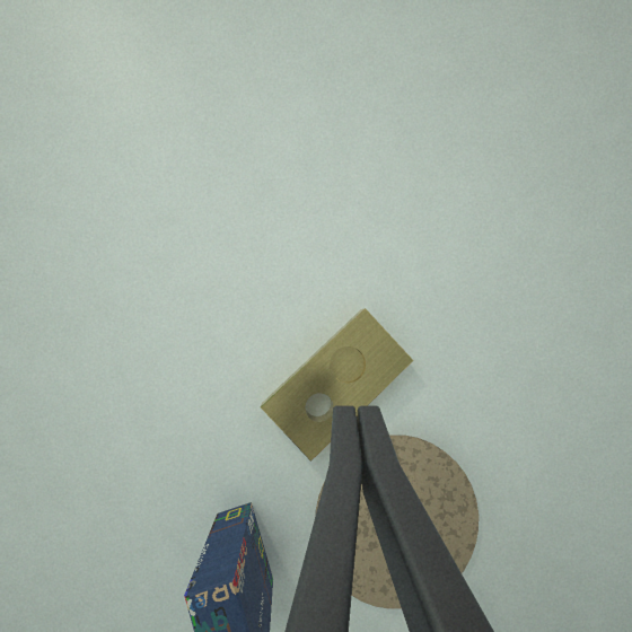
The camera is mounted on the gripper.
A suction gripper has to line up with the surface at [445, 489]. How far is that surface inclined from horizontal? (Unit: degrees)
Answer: 0°
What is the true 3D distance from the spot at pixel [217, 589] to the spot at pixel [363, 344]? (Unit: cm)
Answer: 11.7 centimeters
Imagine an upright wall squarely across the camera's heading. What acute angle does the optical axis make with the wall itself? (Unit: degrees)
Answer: 5°
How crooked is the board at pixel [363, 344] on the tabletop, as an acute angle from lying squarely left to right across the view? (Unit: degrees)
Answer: 43°
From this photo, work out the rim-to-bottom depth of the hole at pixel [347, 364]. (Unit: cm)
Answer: 0.4 centimeters
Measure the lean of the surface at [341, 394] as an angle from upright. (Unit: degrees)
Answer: 90°
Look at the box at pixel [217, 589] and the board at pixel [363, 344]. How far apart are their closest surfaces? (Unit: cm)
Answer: 3.9 centimeters
